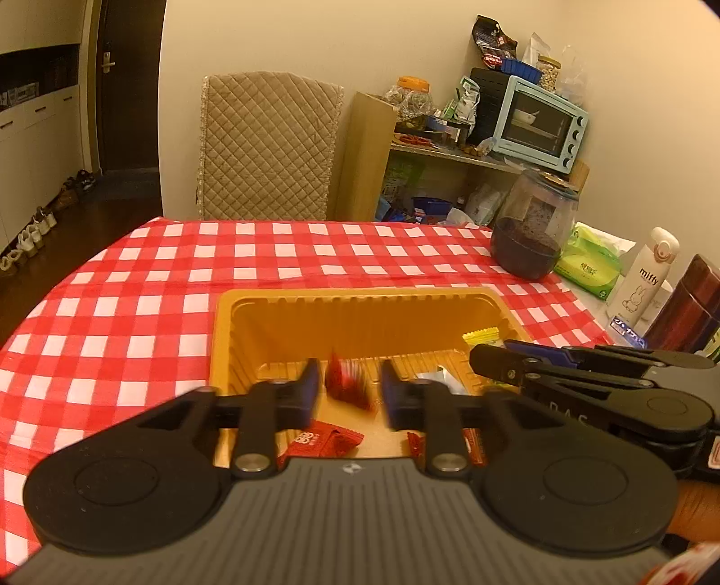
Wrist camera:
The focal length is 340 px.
1. is the spot at pixel column 94, row 152 closer than 20 feet to the camera
(yes/no)
yes
2. Judging from the image, how far is the spot at pixel column 311, row 168 from the spot at pixel column 463, row 173 (feet)?
In the real scene, the spot at pixel column 311, row 168 and the spot at pixel column 463, row 173 are separated by 2.3 feet, point to point.
3. How far away does the spot at pixel column 463, row 173 sit from the point where this was shot (feet)?
The camera sees the spot at pixel column 463, row 173 at a depth of 4.4 feet.
4. What is the distance between the camera and the spot at pixel column 311, row 168 (feet)?
The z-distance from the camera to the spot at pixel column 311, row 168 is 3.3 feet.
5. What's the depth to the spot at pixel column 86, row 149 (feet)?
The spot at pixel column 86, row 149 appears at a camera distance of 6.5 feet.
6. Measure how far the spot at pixel column 94, row 152 and the spot at pixel column 470, row 373 are from each other. Answer in feet.
The straight-line distance between the spot at pixel column 94, row 152 and the spot at pixel column 470, row 373 is 10.5 feet.
7. Kindly provide the distance between the spot at pixel column 86, row 149 and the spot at pixel column 535, row 348. Answer in feet.
From the spot at pixel column 86, row 149 to the spot at pixel column 535, row 348 it is 10.5 feet.
8. Determine whether the spot at pixel column 470, row 373 is positioned at a distance of less than 0.7 feet from the camera. (yes/no)
no
